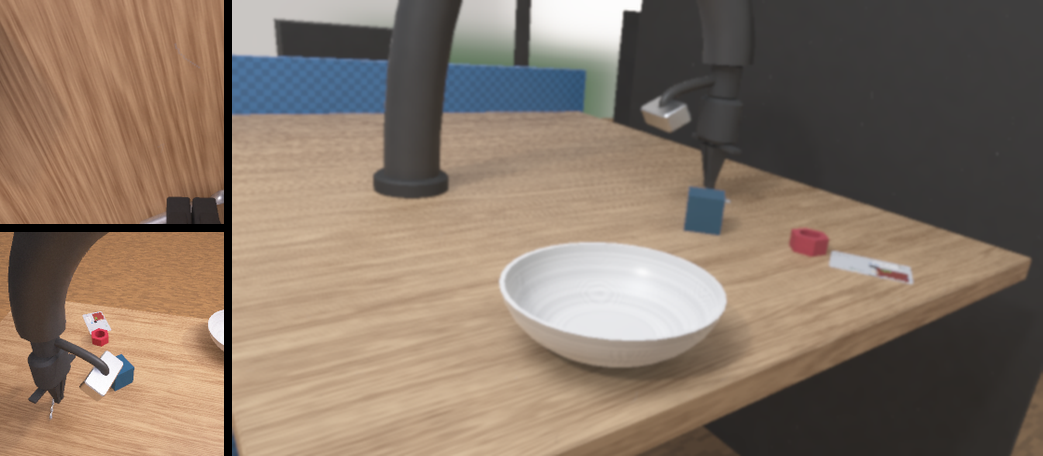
Need depth of the spot at (54, 32) from the camera. Report lengths in mm. Reply in plain English.
The spot at (54, 32) lies at roughly 113 millimetres from the camera.
Checking: how far is the spot at (53, 49) from my camera right now? Report lengths in mm. Reply in plain English.
Seen from the camera, the spot at (53, 49) lies at a depth of 116 millimetres.
Tell me the distance from the camera to the spot at (42, 129). Report lengths in mm. Reply in plain English.
The spot at (42, 129) lies at roughly 130 millimetres from the camera.
How far off is the spot at (218, 79) from whoever took this picture? Report lengths in mm. Reply in plain English.
Judging by eye, the spot at (218, 79) is 109 millimetres from the camera.
I'd like to know the distance between the spot at (98, 68) and the spot at (218, 79). Report lengths in mm. Reply in plain English.
The actual distance between the spot at (98, 68) and the spot at (218, 79) is close to 43 millimetres.
For this image, determine the depth of the spot at (132, 98). Report lengths in mm. Reply in plain English.
The depth of the spot at (132, 98) is 118 millimetres.
How far is the spot at (54, 32) from the spot at (42, 129)? Report lengths in mm. Reply in plain English.
Measured point to point, the spot at (54, 32) and the spot at (42, 129) are 38 millimetres apart.
